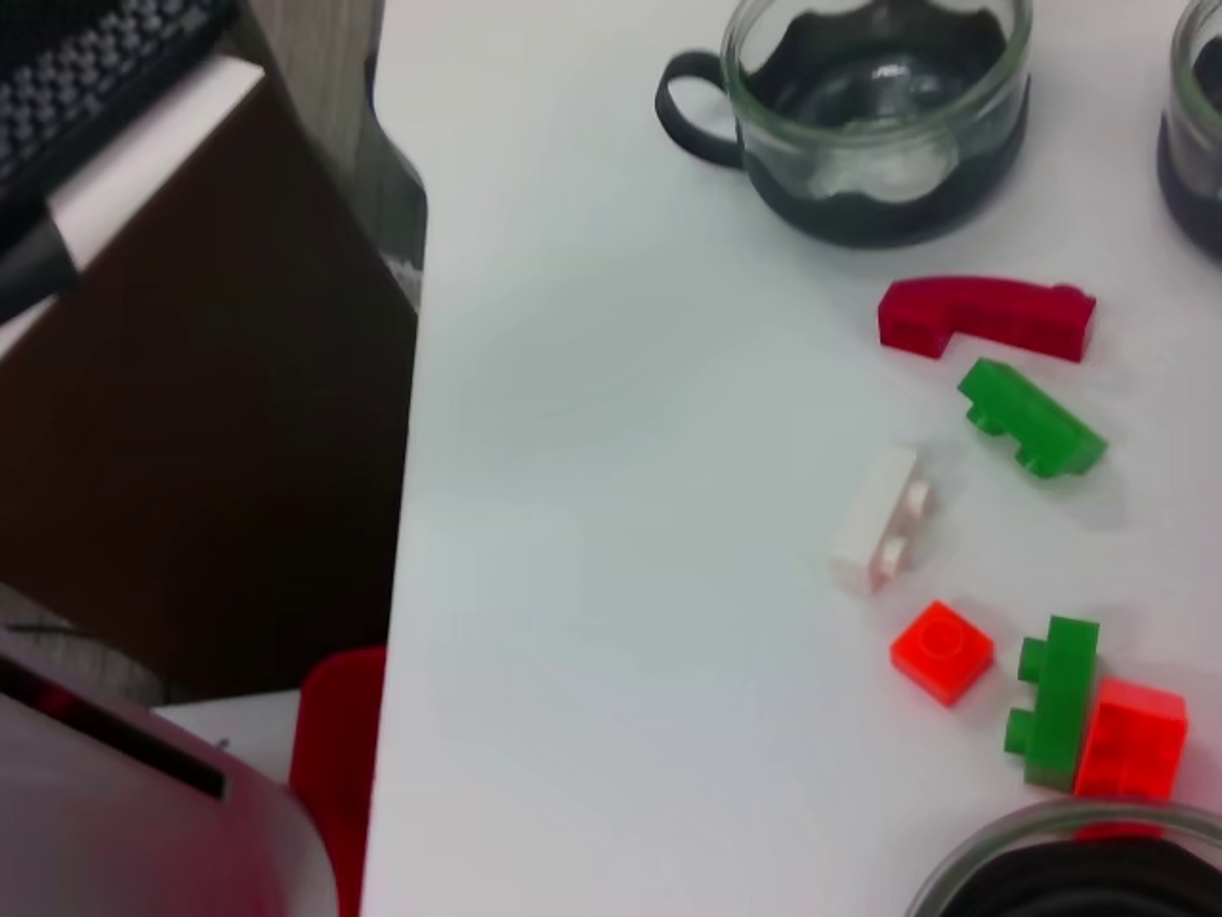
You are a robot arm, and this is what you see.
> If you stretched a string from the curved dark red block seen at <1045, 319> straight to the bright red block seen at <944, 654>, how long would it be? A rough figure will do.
87 mm
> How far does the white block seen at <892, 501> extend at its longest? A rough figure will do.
34 mm
